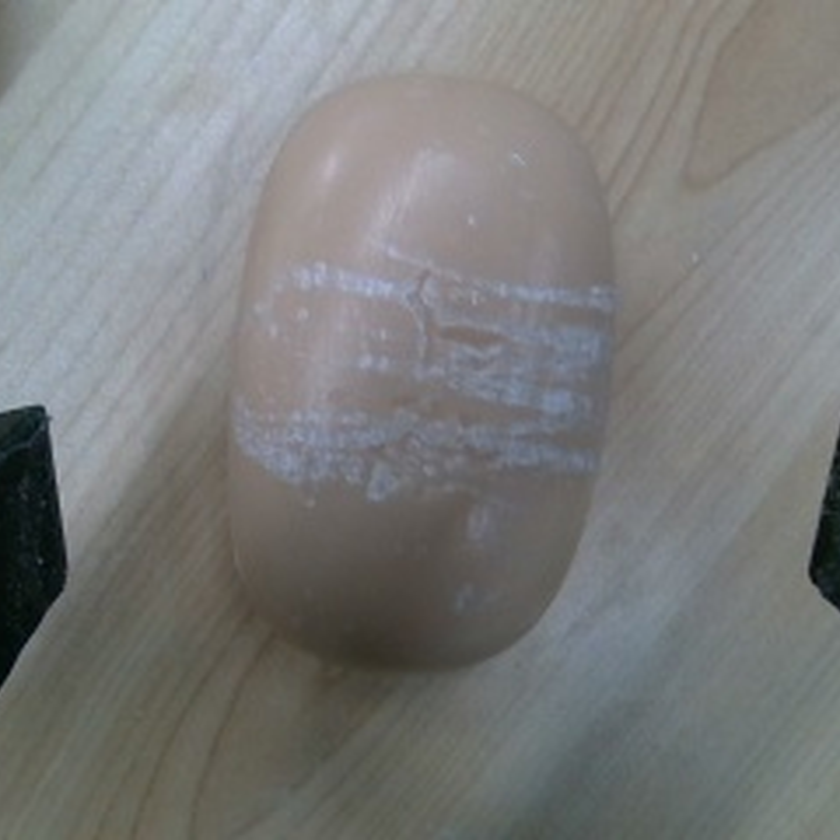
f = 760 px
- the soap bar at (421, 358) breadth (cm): 5.5
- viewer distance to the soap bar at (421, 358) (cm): 10.6
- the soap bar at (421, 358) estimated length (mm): 90
